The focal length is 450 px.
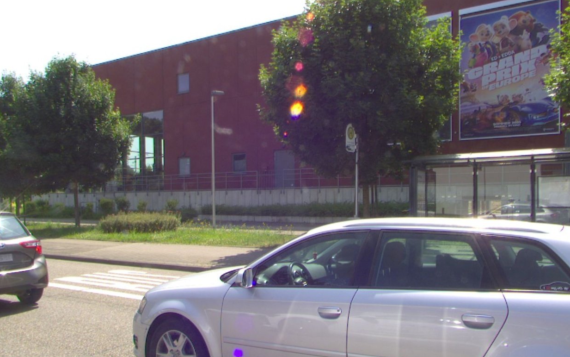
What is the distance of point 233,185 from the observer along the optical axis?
30.7 m

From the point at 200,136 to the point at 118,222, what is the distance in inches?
557

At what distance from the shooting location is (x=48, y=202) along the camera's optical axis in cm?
3476

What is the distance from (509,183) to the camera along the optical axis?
69.3 ft

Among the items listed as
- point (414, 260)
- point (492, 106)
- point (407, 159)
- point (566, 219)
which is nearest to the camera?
point (414, 260)

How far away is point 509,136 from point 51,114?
2158cm

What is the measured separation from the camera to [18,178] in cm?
2468

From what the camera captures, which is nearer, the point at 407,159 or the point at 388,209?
the point at 407,159

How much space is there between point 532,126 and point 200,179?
20.4 meters

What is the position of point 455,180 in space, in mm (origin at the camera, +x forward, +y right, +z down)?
(23828, 8743, 112)

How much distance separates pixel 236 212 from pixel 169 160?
9.15m

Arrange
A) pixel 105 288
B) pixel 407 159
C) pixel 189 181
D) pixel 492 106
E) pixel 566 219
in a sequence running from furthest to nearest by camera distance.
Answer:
pixel 189 181, pixel 492 106, pixel 566 219, pixel 407 159, pixel 105 288

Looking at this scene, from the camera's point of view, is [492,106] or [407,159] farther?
[492,106]

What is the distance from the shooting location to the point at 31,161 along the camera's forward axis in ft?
67.0

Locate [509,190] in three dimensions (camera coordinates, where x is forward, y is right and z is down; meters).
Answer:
(21.10, 10.18, 0.54)

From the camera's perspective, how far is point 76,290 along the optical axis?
26.9 feet

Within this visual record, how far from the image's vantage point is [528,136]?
2224 centimetres

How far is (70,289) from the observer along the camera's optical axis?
823cm

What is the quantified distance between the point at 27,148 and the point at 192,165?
13395 millimetres

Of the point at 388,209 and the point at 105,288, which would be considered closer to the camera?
the point at 105,288

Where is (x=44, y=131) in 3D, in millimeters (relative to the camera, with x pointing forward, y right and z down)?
(20355, -10953, -2054)

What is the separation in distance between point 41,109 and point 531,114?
2270 centimetres

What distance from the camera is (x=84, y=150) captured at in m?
20.8
